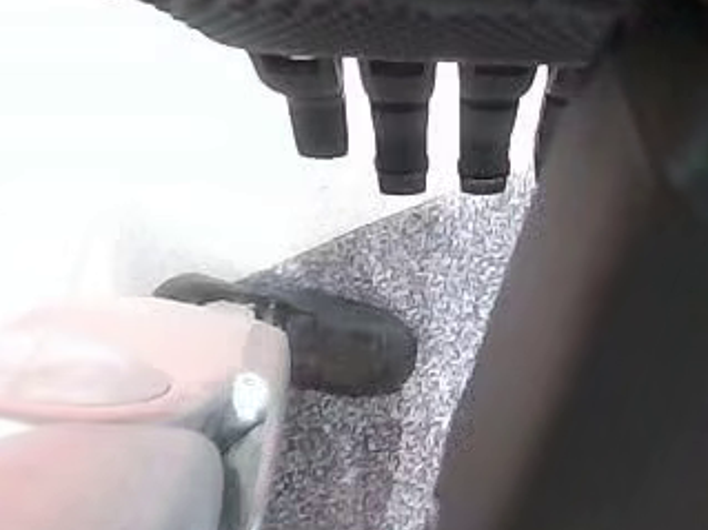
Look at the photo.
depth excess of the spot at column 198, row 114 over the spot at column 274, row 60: 386 mm
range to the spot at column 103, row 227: 553 mm
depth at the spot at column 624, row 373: 68 mm
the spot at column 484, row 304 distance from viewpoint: 567 mm
